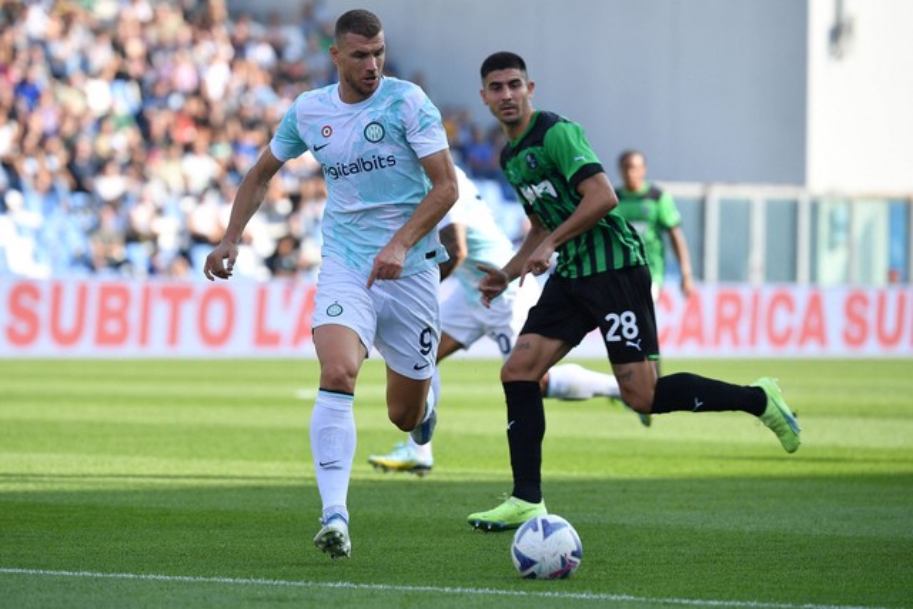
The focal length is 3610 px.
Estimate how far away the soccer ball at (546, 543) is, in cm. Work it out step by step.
Endpoints: (510, 549), (582, 549)
Real size ≈ 28.5 cm
Size in pixels = 582 − 510 = 72 px
Distance = focal length × real size ÷ size in pixels = 3610 × 28.5 ÷ 72 = 1429.0 cm
